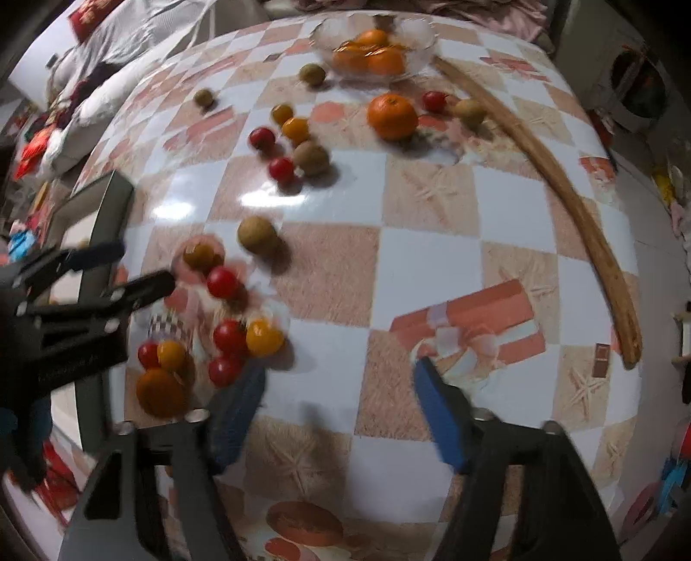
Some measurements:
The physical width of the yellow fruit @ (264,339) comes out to 2.2 centimetres.
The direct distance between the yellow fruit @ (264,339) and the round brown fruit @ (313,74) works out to 23.6 centimetres.
